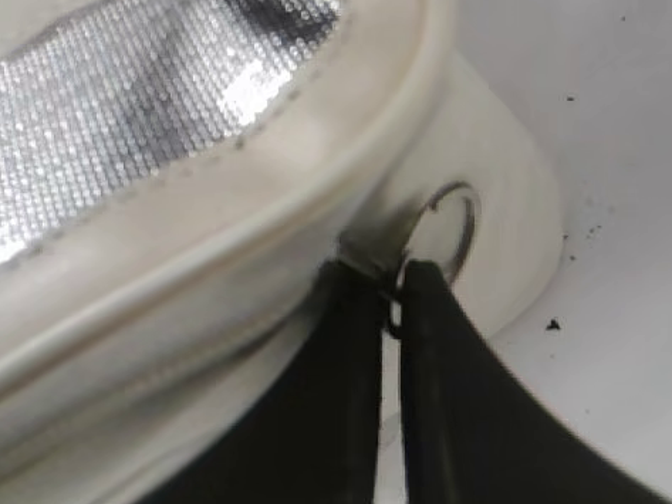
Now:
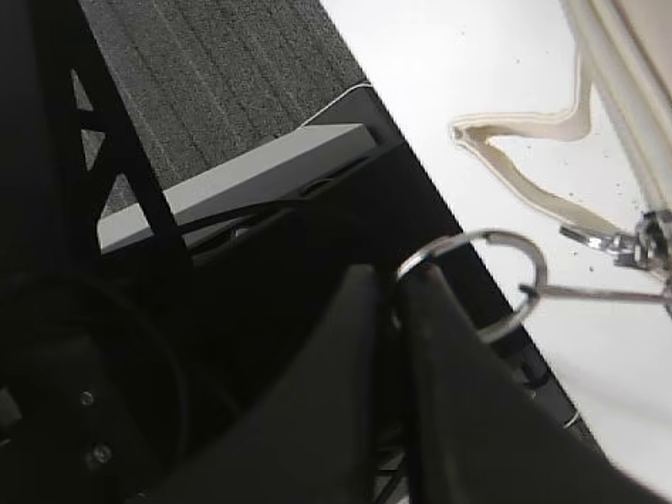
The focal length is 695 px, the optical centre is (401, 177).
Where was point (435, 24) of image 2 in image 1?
out of view
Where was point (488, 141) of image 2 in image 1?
out of view
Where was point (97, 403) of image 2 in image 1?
out of view
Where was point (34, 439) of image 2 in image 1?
out of view
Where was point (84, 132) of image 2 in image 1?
out of view
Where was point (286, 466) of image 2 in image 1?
on the gripper
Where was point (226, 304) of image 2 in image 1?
out of view
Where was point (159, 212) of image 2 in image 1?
out of view
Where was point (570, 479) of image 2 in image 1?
on the gripper
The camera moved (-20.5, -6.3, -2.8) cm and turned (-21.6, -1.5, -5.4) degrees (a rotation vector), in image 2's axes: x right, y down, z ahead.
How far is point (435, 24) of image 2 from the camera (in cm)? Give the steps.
In image 1: out of view, so can't triangulate
Estimated depth: about 29.7 cm
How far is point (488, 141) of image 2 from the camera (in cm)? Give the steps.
In image 1: out of view, so can't triangulate
Estimated depth: about 28.7 cm
